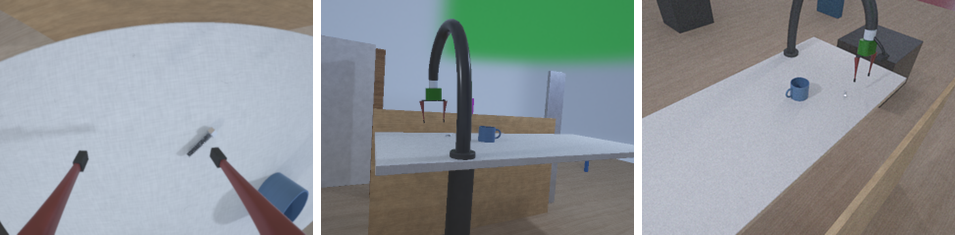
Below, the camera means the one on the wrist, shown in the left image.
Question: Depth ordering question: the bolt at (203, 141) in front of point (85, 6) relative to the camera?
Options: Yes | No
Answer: Yes

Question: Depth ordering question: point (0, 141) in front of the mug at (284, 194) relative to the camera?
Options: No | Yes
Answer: Yes

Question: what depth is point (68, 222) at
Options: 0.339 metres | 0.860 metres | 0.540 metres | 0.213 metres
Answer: 0.213 metres

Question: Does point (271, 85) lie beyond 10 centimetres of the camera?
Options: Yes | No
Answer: Yes

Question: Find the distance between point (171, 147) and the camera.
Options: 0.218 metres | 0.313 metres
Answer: 0.218 metres

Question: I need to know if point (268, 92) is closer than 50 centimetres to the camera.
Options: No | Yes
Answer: Yes

